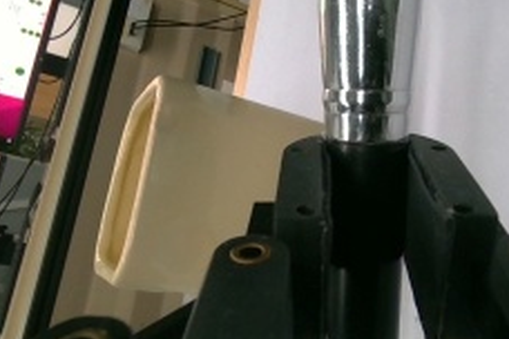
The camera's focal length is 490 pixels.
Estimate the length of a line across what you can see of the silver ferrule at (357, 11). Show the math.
Physical size ≈ 1.8 cm
Edges: (322, 10), (416, 13)
Size in the image = √((416 − 322)² + (13 − 10)²) = 94 px
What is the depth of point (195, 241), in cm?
17.4
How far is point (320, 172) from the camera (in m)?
0.087
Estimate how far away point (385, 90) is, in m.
0.092
